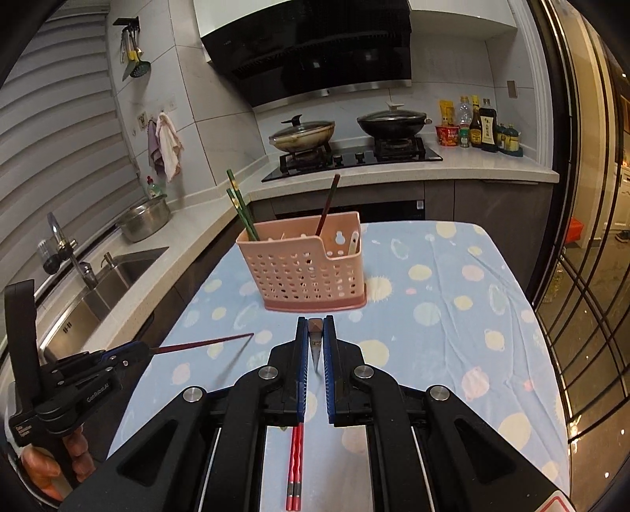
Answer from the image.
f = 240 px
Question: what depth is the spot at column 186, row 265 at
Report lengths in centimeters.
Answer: 59.6 cm

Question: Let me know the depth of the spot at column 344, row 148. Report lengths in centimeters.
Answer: 122.6 cm

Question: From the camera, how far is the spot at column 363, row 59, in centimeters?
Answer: 84.7 cm

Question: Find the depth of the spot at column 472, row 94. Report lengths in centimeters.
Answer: 89.7 cm

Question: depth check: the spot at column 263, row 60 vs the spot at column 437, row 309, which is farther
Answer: The spot at column 263, row 60

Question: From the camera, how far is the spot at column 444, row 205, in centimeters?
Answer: 80.5 cm

